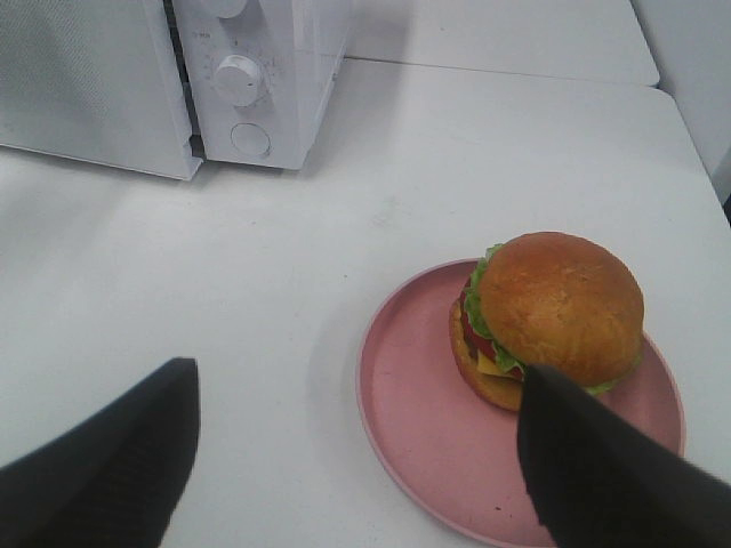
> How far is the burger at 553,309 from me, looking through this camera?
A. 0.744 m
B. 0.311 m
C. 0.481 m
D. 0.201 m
B. 0.311 m
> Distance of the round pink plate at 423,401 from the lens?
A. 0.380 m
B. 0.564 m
A. 0.380 m
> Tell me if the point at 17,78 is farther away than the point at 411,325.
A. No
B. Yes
B. Yes
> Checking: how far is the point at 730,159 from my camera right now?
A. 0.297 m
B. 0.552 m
B. 0.552 m
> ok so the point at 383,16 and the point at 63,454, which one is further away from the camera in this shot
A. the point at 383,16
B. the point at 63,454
A. the point at 383,16
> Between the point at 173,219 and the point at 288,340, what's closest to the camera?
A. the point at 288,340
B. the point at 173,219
A. the point at 288,340
